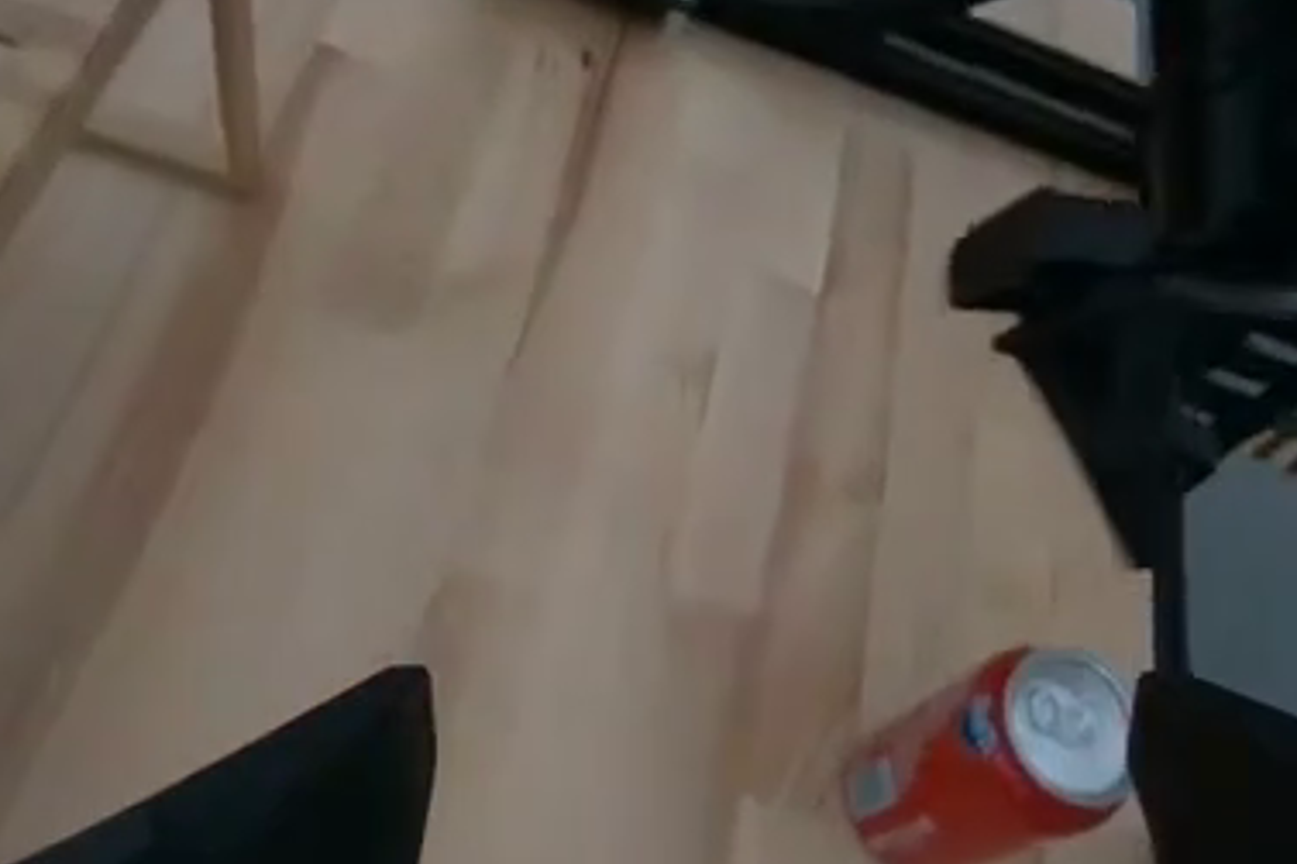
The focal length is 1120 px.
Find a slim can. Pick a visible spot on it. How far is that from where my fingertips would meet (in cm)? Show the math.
Where the fingertips would meet: pixel (809, 733), depth: about 11.0 cm
Slim can: pixel (985, 772), depth: about 36.6 cm
Ahead = object depth - fingertip depth = 36.6 - 11.0 = 25.6 cm
Right of the fingertips: about 8.2 cm
Down from the fingertips: about 5.8 cm
Straight-line distance = sqrt(ahead^2 + right^2 + down^2) = sqrt(25.6^2 + 8.2^2 + 5.8^2) = 27.5 cm
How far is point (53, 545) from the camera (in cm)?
41.4
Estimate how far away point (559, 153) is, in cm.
56.8
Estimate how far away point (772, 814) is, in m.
0.455
